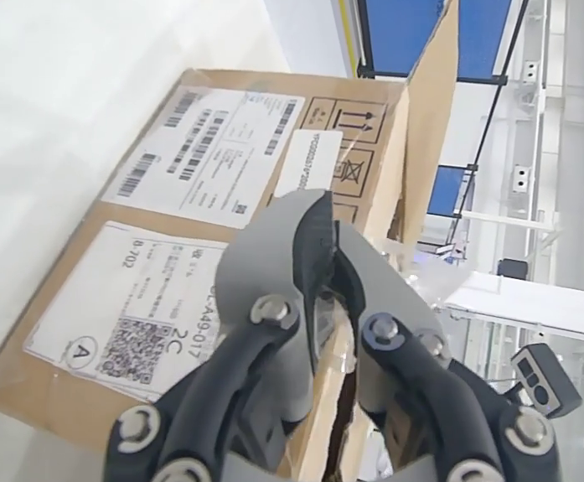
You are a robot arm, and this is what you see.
[request] Which is closer: the spot at 280,171, the spot at 168,452?
[reply] spot at 168,452
[request] Tell me how far into the scene the spot at 523,235 sits, measured from the camera. [millimetres]
[reply] 5373
[request] Estimate how far from the lens the spot at 115,308 is. [millimetres]
[reply] 205
[request] Please identify which of the spot at 53,238 and the spot at 314,426 is nearest the camera.
[reply] spot at 314,426
[request] Is the gap between the camera and the spot at 20,383 smaller than 400 mm? True or false?
[reply] True.
[request] Can you measure the spot at 523,235 to the spot at 280,171? [millimetres]
[reply] 6097
[request] Please estimate how far the spot at 115,308 lies from the spot at 314,426. [millimetres]
[reply] 113
